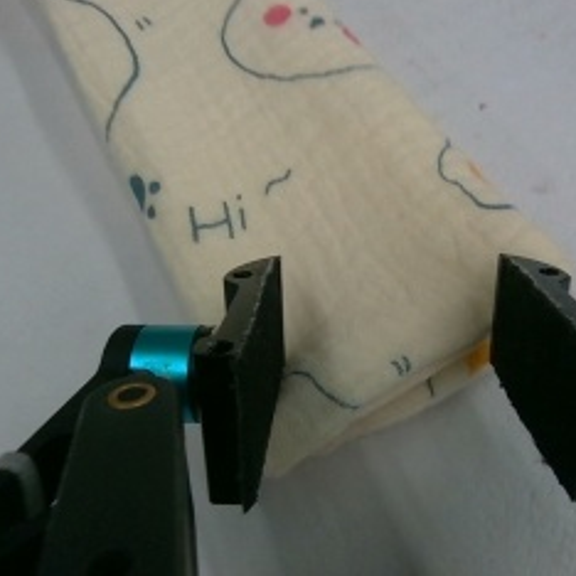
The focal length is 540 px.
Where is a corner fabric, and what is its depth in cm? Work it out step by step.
Pixel: (281, 156)
Endpoints: (150, 236), (413, 106)
Apparent span = sqrt((413 - 150)**2 + (236 - 106)**2) = 293 px
Physical span ~ 7.9 cm
Distance = focal length * physical span / apparent span = 540 * 7.9 / 293 = 14.6 cm
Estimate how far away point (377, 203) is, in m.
0.131
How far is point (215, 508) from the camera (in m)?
0.106
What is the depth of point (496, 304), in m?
0.099
